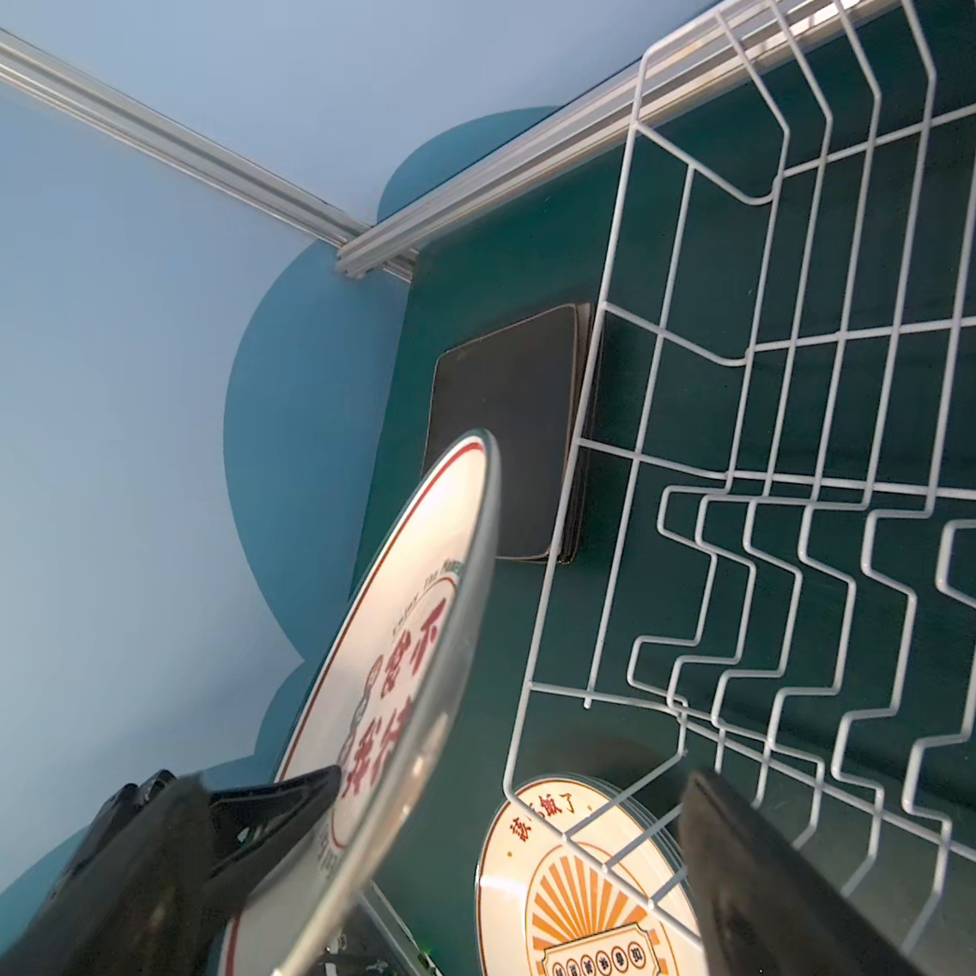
<question>The top round plate at [584, 956] — left of the gripper or not? (Y/N)</question>
<answer>N</answer>
<question>The dish rack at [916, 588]: nearer than 0.2m to the end effector's fingertips? (Y/N)</question>
<answer>N</answer>
<question>How far should the end effector advance along its axis to be level with the top round plate at [584, 956]?</question>
<answer>Approximately 0.147m</answer>
<question>Do the fingers need to come up or go down in the wrist cam's view to aim at the top round plate at [584, 956]?</question>
<answer>Down</answer>
